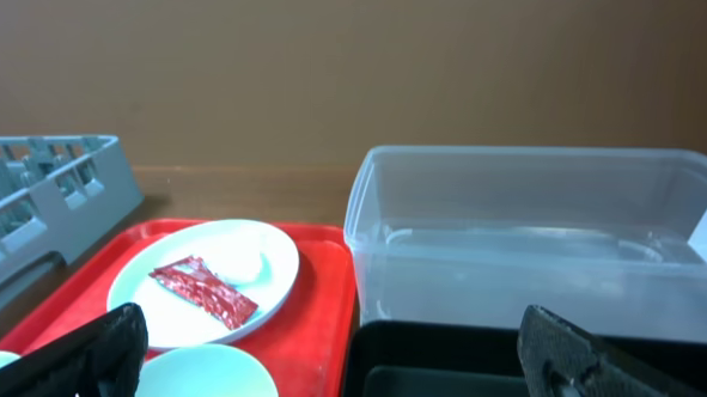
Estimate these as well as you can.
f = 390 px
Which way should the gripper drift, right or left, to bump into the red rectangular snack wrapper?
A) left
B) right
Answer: A)
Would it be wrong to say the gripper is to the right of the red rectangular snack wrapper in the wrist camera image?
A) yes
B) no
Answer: B)
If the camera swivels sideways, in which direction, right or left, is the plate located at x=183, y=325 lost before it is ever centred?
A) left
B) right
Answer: B)
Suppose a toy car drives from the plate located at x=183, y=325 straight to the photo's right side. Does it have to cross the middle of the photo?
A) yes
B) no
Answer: A)
